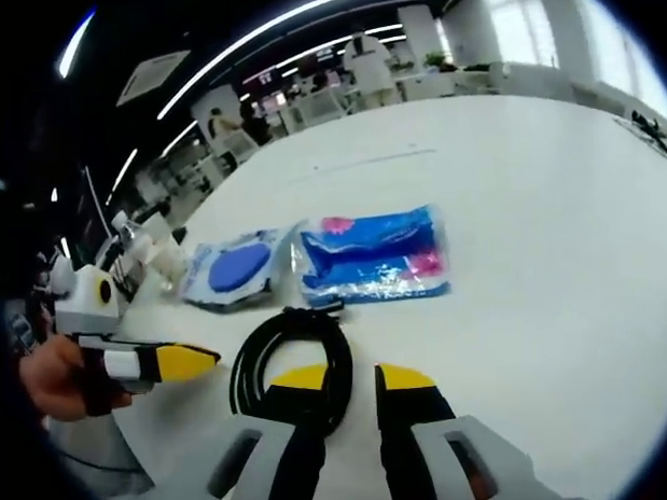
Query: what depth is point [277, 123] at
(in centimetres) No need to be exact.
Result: 287cm
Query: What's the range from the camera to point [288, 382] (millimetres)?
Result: 78mm
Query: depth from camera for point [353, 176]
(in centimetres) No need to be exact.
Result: 37cm
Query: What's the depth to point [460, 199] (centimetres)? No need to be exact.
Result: 23cm
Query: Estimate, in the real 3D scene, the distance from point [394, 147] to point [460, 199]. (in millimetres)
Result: 231mm
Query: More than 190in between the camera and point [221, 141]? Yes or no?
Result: No
